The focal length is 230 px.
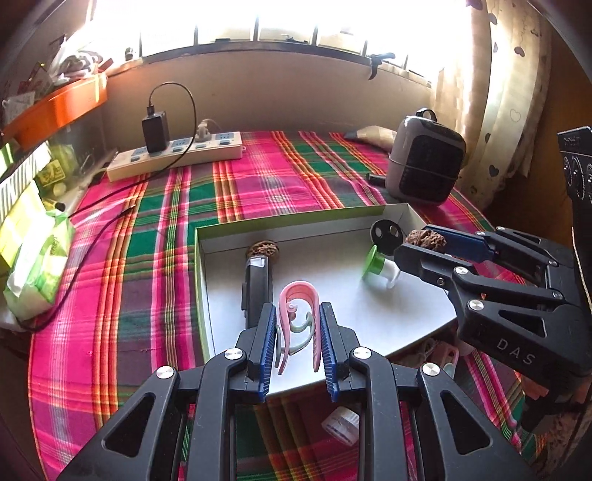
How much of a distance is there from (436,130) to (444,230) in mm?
193

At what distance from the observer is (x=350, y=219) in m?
0.241

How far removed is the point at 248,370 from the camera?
72mm

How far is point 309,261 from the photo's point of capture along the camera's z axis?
0.721ft

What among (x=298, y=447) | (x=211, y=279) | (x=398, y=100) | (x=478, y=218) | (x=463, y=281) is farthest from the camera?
(x=398, y=100)

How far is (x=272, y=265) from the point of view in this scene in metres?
0.212

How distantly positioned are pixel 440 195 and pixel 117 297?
0.435 metres

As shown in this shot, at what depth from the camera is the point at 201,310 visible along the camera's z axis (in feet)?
0.480

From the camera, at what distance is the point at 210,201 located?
268mm

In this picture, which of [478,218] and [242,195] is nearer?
[242,195]

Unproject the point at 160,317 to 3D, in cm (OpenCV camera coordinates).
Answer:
(-11.5, 5.6, 16.4)

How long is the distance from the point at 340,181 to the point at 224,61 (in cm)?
39.4

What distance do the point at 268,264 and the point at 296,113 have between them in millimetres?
479

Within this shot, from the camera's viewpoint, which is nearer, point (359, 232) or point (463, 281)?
point (463, 281)

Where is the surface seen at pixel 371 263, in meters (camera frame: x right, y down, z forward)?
(0.067, 0.010, 0.193)

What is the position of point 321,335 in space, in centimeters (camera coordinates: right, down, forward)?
(1.2, 3.9, 10.0)

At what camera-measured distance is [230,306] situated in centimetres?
18.0

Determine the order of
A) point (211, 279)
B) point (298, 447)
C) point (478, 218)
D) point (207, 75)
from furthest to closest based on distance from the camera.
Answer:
point (207, 75)
point (478, 218)
point (211, 279)
point (298, 447)

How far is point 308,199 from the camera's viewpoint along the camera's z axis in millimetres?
290

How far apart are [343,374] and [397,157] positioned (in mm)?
296

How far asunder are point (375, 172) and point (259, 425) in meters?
0.400

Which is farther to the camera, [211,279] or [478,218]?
[478,218]

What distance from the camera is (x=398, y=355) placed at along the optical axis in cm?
16.0
